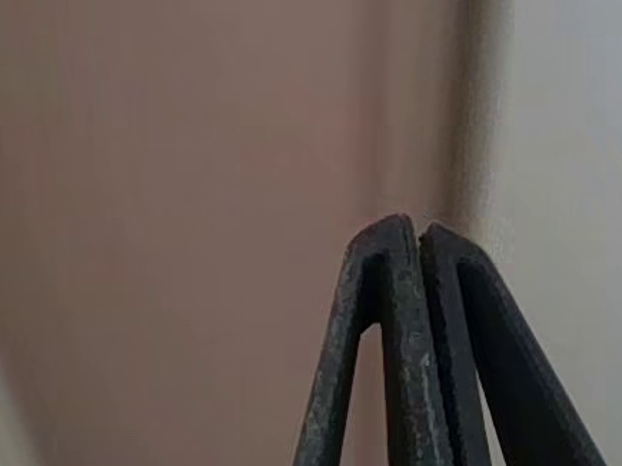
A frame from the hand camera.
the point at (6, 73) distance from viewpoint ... 0.53 meters
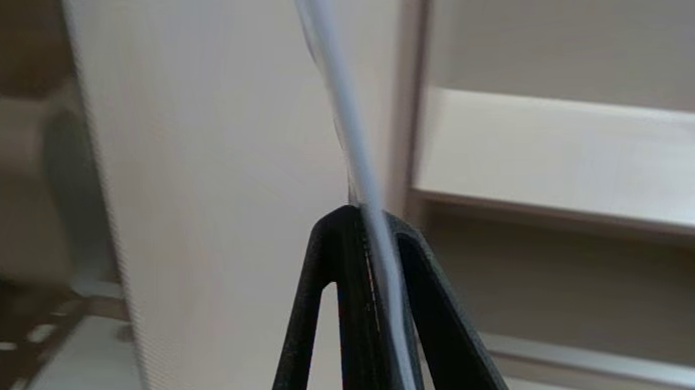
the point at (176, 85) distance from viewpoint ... 0.26 meters
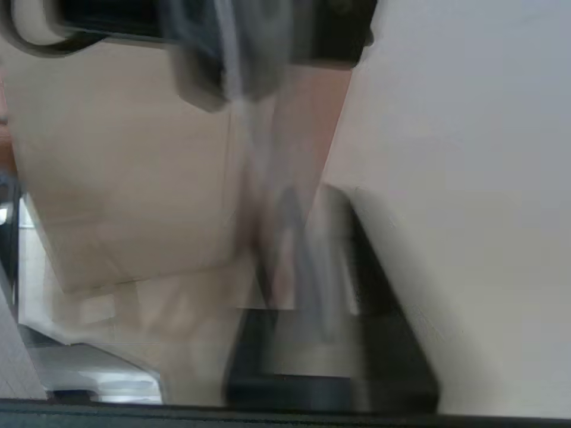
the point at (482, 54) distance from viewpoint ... 0.26 meters
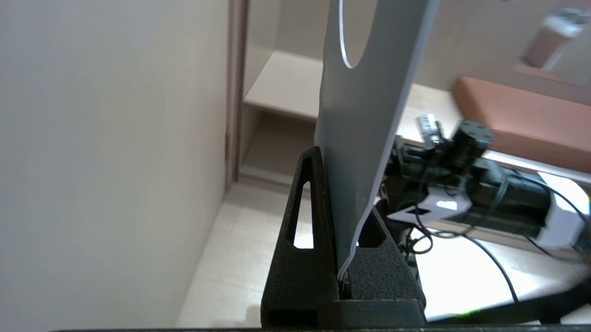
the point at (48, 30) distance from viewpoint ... 0.28 meters
